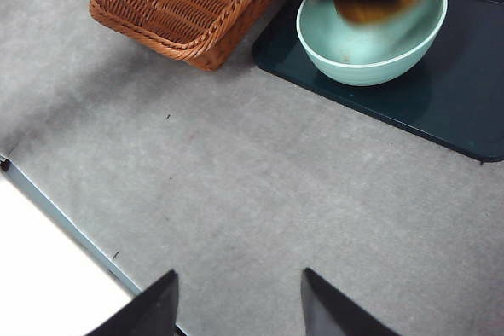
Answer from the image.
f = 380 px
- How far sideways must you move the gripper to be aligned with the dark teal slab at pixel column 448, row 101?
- 17.9 cm right
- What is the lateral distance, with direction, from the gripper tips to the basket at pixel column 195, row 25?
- 5.0 cm left
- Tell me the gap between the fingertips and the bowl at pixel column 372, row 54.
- 32.2 cm
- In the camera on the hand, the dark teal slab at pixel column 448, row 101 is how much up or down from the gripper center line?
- 2.3 cm up
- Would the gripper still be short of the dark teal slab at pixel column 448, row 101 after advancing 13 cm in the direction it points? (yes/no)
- Yes
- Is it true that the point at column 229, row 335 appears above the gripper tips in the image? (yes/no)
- No
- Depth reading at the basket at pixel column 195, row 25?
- 45.7 cm
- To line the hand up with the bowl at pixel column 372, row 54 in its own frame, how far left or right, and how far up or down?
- 12.9 cm right, 6.0 cm up
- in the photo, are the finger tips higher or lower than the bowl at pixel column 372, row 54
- Lower
